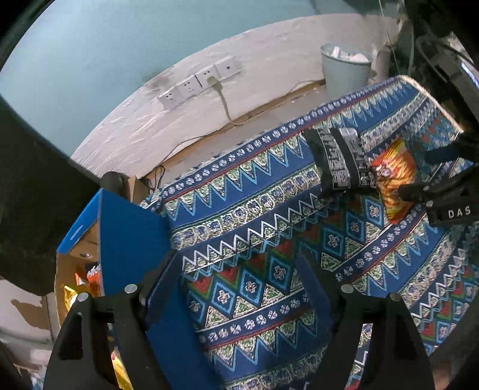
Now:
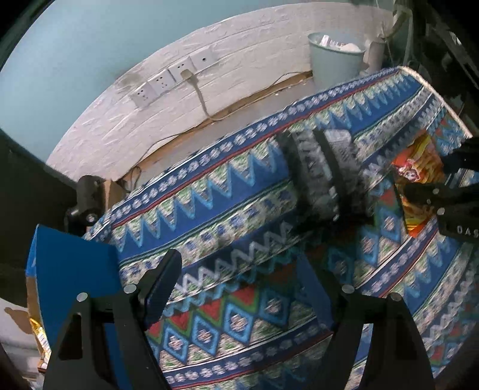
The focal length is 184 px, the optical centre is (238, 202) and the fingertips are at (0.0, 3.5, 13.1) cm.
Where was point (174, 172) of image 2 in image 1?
[223, 157]
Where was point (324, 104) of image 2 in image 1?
[337, 109]
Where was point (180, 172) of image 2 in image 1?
[229, 156]
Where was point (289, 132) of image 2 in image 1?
[313, 129]
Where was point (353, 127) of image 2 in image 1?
[359, 127]
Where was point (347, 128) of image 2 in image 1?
[355, 127]
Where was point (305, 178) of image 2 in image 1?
[325, 161]
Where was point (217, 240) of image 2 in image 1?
[261, 207]
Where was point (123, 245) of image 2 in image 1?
[176, 215]
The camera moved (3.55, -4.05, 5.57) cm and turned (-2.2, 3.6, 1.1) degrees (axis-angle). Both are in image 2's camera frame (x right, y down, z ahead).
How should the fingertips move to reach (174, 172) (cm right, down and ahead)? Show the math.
Same point in image 1: (223, 157)
Lens distortion: too large to triangulate
Estimated depth ≈ 20.2 cm
Right of the camera ≈ -7.4 cm
Down from the camera ≈ -3.5 cm
Offset = (right, down, depth) - fingertips = (-7.4, -3.5, 20.2) - (0.0, 3.5, 13.1) = (-7.4, -7.0, 7.1) cm
Would closing now pinch that exact spot? no
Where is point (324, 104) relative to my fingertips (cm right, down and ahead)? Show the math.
Same point in image 1: (337, 109)
Lens distortion: too large to triangulate
Estimated depth ≈ 18.6 cm
Right of the camera ≈ 10.6 cm
Down from the camera ≈ -12.1 cm
Offset = (right, down, depth) - fingertips = (10.6, -12.1, 18.6) - (0.0, 3.5, 13.1) = (10.6, -15.6, 5.5) cm
Would closing now pinch that exact spot? no
